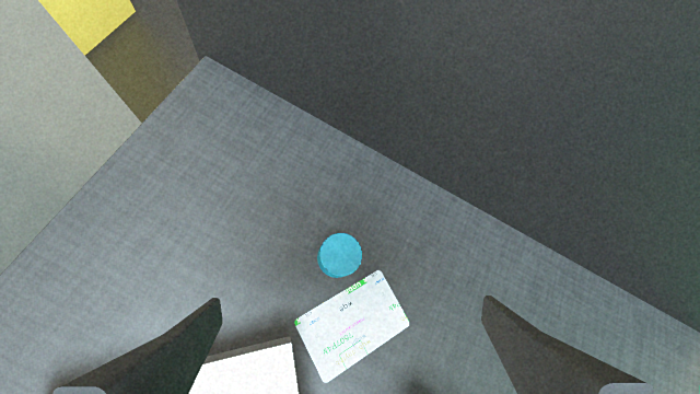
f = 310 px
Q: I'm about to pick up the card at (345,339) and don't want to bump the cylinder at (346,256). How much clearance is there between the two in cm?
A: 1.0
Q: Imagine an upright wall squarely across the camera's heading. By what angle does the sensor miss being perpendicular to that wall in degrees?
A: 21
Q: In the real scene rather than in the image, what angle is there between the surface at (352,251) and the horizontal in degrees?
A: 0
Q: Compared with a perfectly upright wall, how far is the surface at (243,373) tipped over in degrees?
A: 90
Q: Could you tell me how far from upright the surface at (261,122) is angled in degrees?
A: 90
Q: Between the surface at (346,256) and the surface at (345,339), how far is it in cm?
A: 7.0
